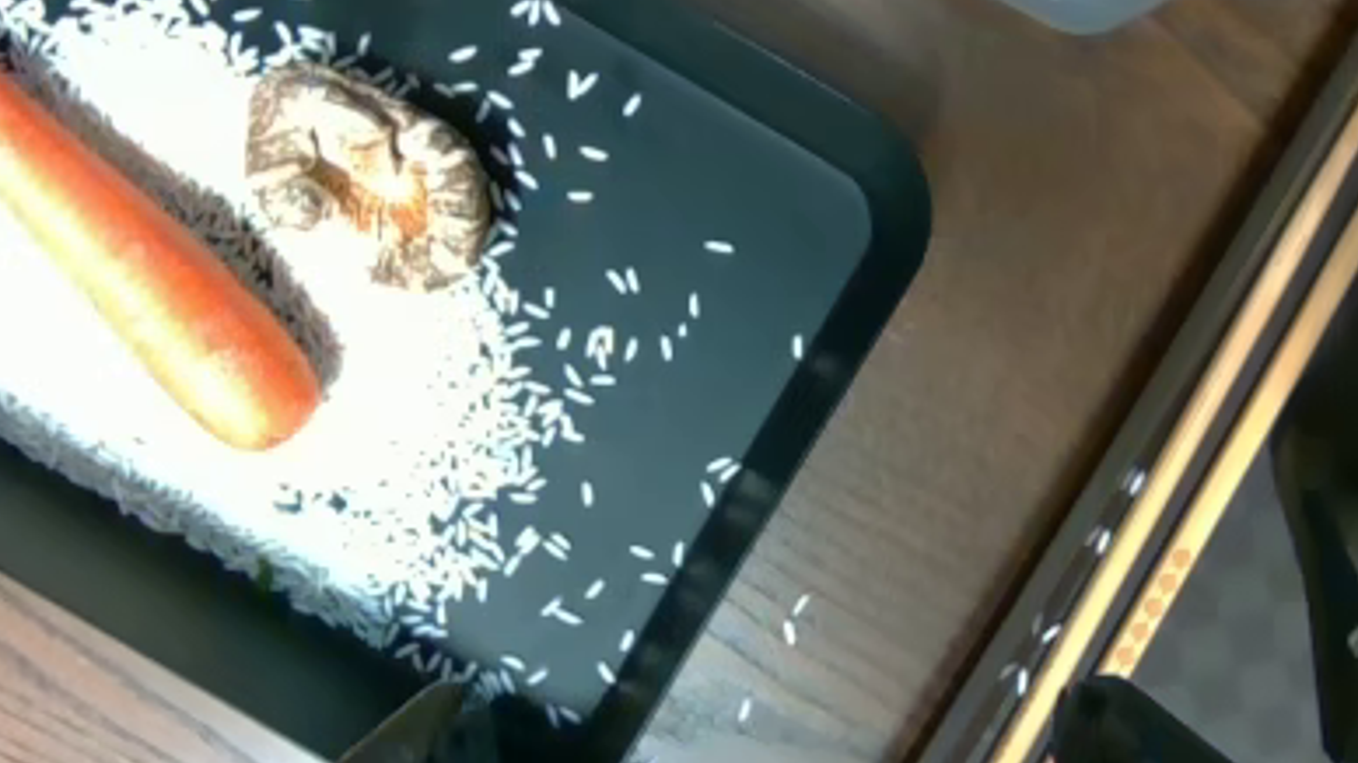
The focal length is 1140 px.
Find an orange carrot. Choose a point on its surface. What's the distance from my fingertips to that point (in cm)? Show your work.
Where the fingertips would meet: at (767, 739), depth ≈ 9.5 cm
Orange carrot: at (215, 348), depth ≈ 26.1 cm
Ahead = object depth − fingertip depth = 26.1 − 9.5 = 16.6 cm
Right of the fingertips ≈ -12.9 cm
Down from the fingertips ≈ -3.1 cm
Distance = √(ahead² + right² + down²) = √(16.6² + (-12.9)² + (-3.1)²) = 21.3 cm
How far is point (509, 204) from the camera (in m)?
0.288
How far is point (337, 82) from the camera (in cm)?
26.7
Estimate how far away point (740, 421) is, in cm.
28.9
